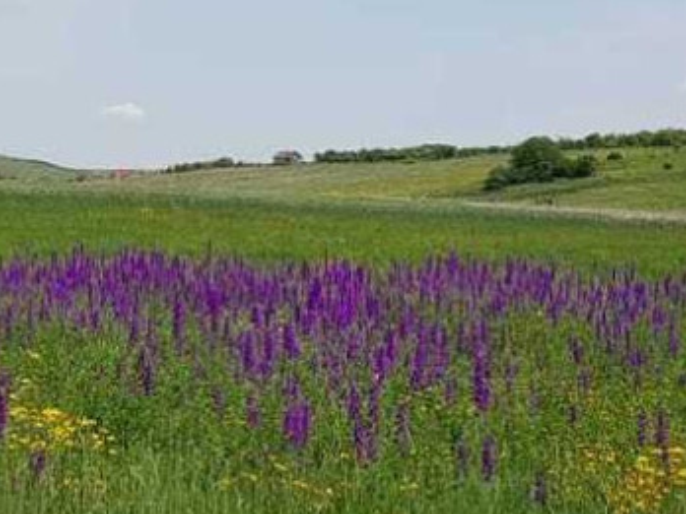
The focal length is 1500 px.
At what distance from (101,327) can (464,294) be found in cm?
560

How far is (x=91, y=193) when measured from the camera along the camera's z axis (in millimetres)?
65448

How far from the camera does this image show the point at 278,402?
30.2 feet

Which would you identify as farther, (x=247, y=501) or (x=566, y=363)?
(x=566, y=363)

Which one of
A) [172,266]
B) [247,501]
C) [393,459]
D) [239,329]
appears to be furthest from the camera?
[172,266]

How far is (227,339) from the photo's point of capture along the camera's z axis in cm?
1214

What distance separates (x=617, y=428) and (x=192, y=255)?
1492cm

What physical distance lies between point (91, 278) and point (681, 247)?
24295 mm

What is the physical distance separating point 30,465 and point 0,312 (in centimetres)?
628

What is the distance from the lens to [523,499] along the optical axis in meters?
6.96

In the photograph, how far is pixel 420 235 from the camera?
38.3 meters

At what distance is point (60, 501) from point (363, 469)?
5.79 ft

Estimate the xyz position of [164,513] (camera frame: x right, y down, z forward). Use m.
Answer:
(-0.71, 1.02, 5.90)

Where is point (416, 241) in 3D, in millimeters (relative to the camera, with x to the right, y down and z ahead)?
(1617, -350, 35078)

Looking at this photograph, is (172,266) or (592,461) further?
(172,266)

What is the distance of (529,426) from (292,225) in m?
32.2

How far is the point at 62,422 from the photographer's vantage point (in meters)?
8.12

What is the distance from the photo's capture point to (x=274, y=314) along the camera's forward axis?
43.3ft

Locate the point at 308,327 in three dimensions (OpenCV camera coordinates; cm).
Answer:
(-31, 61, 1304)

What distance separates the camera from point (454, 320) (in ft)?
48.7

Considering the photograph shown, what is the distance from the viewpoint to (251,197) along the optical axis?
70568mm

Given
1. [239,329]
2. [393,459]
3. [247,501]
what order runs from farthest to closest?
[239,329] > [393,459] > [247,501]
